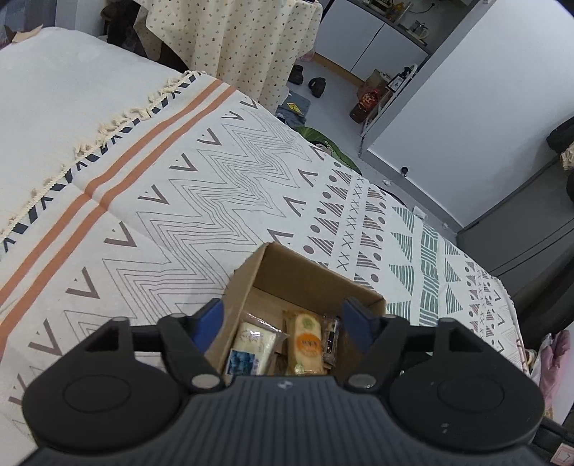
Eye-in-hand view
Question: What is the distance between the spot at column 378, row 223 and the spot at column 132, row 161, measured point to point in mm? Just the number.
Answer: 464

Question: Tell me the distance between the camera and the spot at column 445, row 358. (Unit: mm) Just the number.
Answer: 62

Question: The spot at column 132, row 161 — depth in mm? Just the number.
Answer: 356

